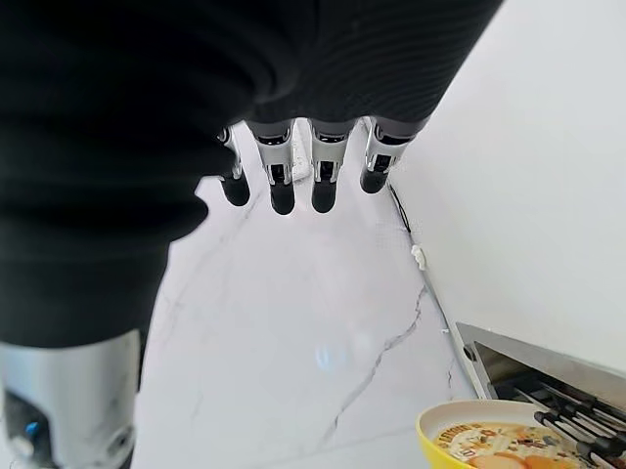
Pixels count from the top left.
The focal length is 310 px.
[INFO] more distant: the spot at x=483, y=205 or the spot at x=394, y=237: The spot at x=394, y=237.
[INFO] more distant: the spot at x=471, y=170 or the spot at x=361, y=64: The spot at x=471, y=170.
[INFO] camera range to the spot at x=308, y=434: 64.8 centimetres.
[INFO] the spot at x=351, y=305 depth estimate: 67.2 centimetres.
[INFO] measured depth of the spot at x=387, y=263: 66.4 centimetres.
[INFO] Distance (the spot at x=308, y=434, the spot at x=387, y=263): 39.6 centimetres.
